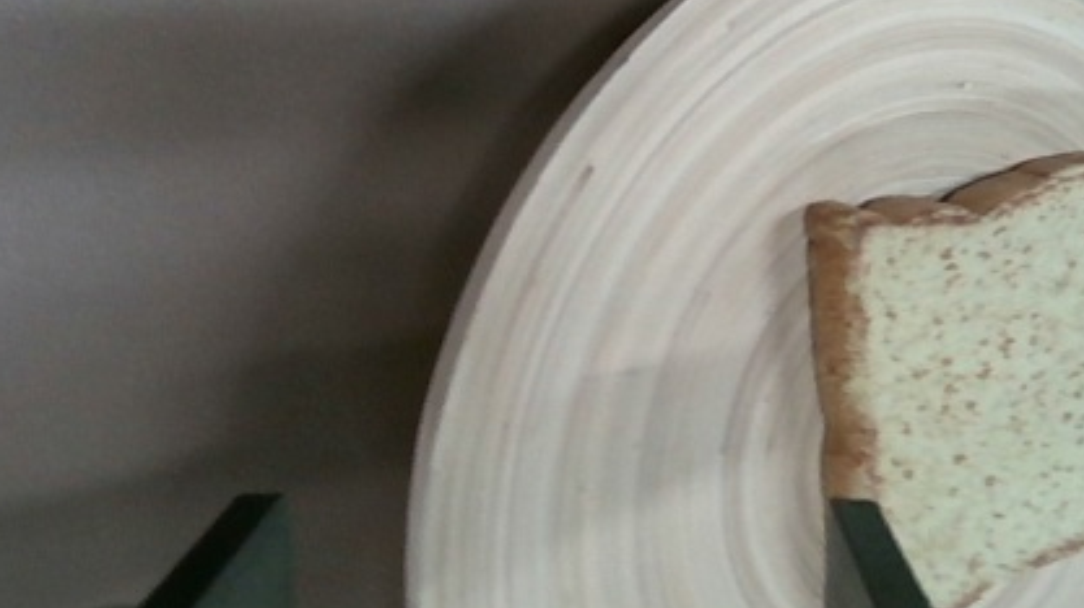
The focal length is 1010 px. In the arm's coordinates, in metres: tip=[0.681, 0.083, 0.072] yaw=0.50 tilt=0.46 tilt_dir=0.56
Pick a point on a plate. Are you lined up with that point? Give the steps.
Plate: pixel (942, 29)
Where the gripper would land: (479, 489)
Offset right in the picture ≈ 0.126 m
Offset up in the picture ≈ 0.094 m
Picture right, in the arm's axes = (cos(yaw), sin(yaw)) = (cos(0.50), sin(0.50)) = (0.878, 0.479)
Picture up, in the arm's axes = (-sin(yaw), cos(yaw)) = (-0.479, 0.878)
Move = offset right × picture right + offset up × picture up = 0.126 × (0.878, 0.479) + 0.094 × (-0.479, 0.878) = (0.066, 0.143) m
New position = tip + move = (0.681, 0.083) + (0.066, 0.143) = (0.747, 0.226) m
Distance to move = √(0.066² + 0.143²) = 0.157 m
Lined up (within 0.02 m)? 0.157 ≥ 0.02, so no
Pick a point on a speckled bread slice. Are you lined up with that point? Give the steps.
Speckled bread slice: pixel (1035, 341)
Where the gripper would land: (479, 489)
Offset right in the picture ≈ 0.156 m
Offset up in the picture ≈ 0.012 m
Picture right, in the arm's axes = (cos(yaw), sin(yaw)) = (cos(0.50), sin(0.50)) = (0.878, 0.479)
Picture up, in the arm's axes = (-sin(yaw), cos(yaw)) = (-0.479, 0.878)
Move = offset right × picture right + offset up × picture up = 0.156 × (0.878, 0.479) + 0.012 × (-0.479, 0.878) = (0.131, 0.085) m
New position = tip + move = (0.681, 0.083) + (0.131, 0.085) = (0.812, 0.168) m
Distance to move = √(0.131² + 0.085²) = 0.156 m
Lined up (within 0.02 m)? 0.156 ≥ 0.02, so no
